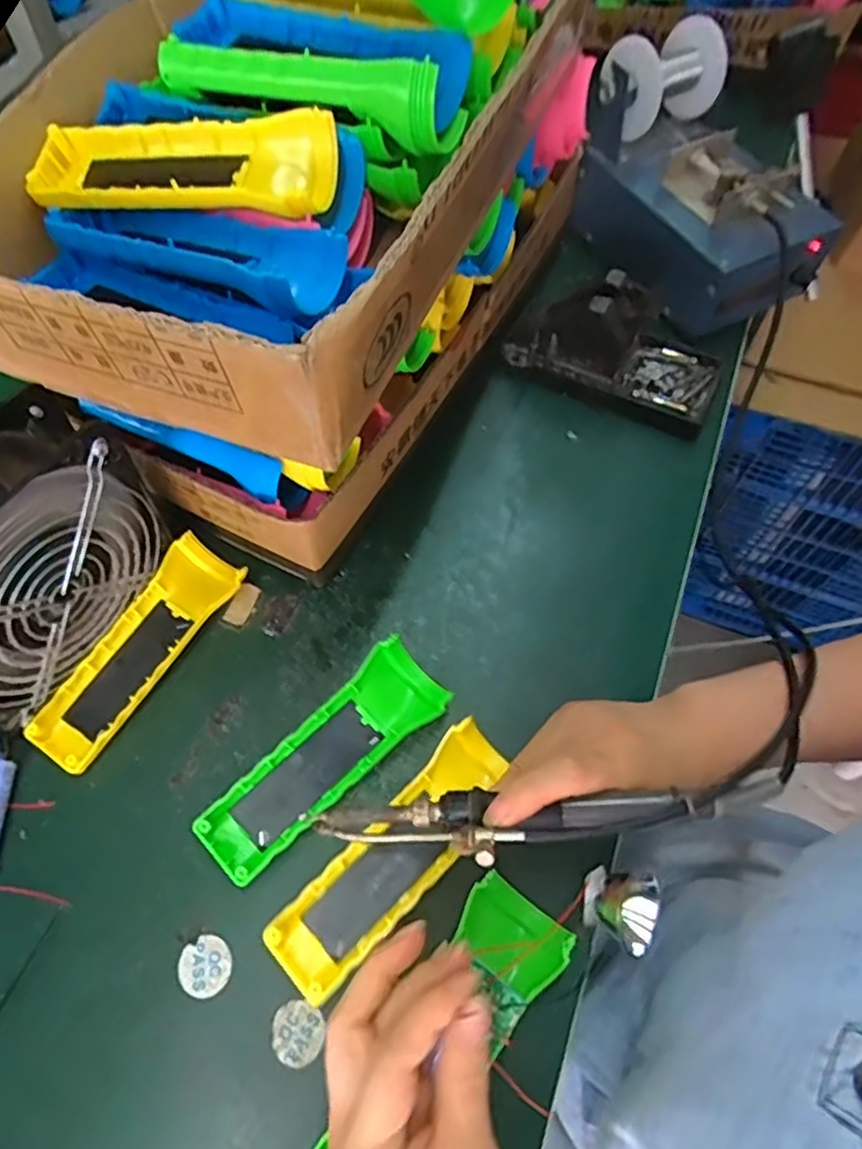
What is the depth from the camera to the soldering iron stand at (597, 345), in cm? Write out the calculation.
Edges: (516, 326), (711, 404)
Actual size parallel to the image plane ≈ 15.6 cm
Apparent size = √((711 - 516)² + (404 - 326)²) = 210 px
Focal length ≈ 670 px
Distance = focal length × actual size / apparent size = 670 × 15.6 / 210 = 49.8 cm
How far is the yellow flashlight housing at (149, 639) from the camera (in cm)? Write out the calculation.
Edges: (215, 554), (51, 760)
Actual size parallel to the image plane ≈ 16.4 cm
Apparent size = √((215 - 51)² + (760 - 554)²) = 263 px
Distance = focal length × actual size / apparent size = 670 × 16.4 / 263 = 41.8 cm
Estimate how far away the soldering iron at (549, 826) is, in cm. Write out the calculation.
Edges: (314, 826), (778, 792)
Actual size parallel to the image plane ≈ 20.4 cm
Apparent size = √((778 - 314)² + (826 - 792)²) = 465 px
Distance = focal length × actual size / apparent size = 670 × 20.4 / 465 = 29.4 cm
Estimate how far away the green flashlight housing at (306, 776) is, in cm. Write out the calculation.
Edges: (216, 861), (421, 667)
Actual size parallel to the image plane ≈ 16.0 cm
Apparent size = √((421 - 216)² + (861 - 667)²) = 282 px
Distance = focal length × actual size / apparent size = 670 × 16.0 / 282 = 38.0 cm
